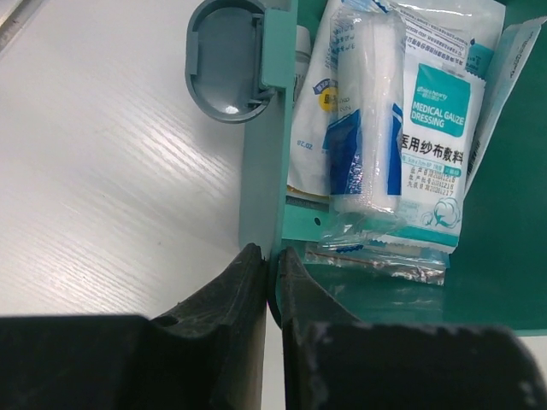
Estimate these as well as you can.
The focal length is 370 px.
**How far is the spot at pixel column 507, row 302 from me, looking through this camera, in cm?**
18.7

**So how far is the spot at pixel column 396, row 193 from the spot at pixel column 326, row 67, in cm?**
7.6

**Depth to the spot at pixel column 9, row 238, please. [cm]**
23.0

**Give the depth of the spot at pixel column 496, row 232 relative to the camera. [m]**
0.212

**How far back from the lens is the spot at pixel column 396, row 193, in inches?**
6.9

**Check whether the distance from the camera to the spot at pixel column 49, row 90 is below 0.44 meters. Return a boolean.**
true

